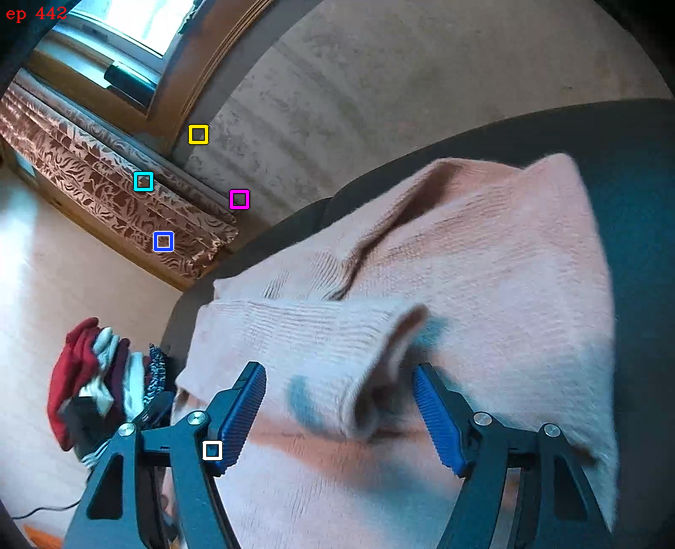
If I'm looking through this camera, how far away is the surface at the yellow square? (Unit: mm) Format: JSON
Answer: {"answer_mm": 472}
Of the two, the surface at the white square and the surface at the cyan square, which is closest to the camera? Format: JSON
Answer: {"answer": "surface at the white square"}
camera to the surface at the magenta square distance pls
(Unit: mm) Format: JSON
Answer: {"answer_mm": 665}
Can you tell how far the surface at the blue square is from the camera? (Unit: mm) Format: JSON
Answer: {"answer_mm": 629}
